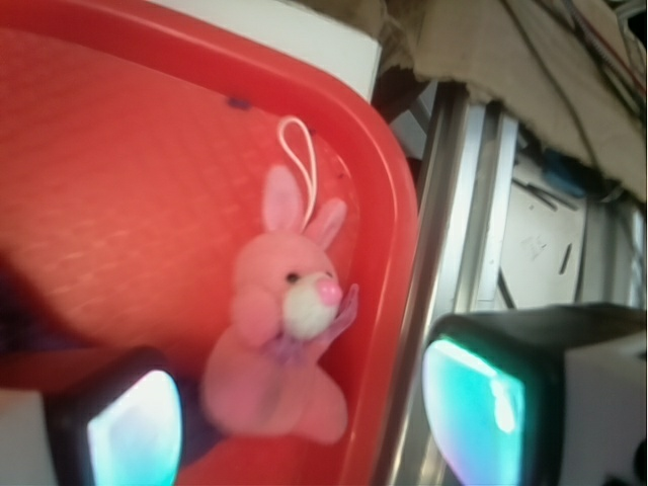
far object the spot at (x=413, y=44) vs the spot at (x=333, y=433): The spot at (x=413, y=44)
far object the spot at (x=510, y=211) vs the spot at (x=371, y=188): The spot at (x=510, y=211)
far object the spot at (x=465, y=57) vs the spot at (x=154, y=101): The spot at (x=465, y=57)
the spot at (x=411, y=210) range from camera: 12.7 centimeters
